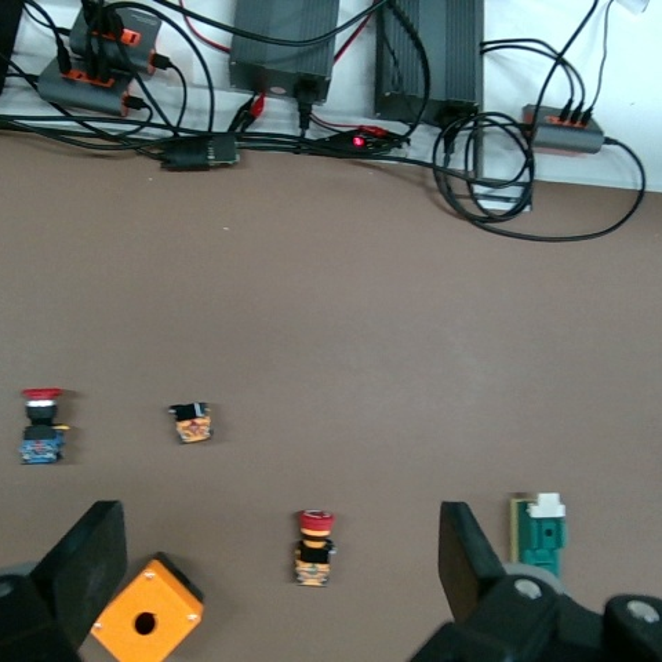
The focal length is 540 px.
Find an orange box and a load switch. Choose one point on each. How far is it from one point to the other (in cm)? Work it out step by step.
Orange box: pixel (146, 621), depth ≈ 51.4 cm
Load switch: pixel (541, 531), depth ≈ 59.0 cm
Difference across the image ≈ 41.7 cm
Depth difference = 59.0 - 51.4 = 7.6 cm
Distance = √(difference across the image² + depth difference²) = √(41.7² + 7.6²) = 42.4 cm
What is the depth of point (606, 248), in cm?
69.4
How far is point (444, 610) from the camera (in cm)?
60.8
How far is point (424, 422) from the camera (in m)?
0.633
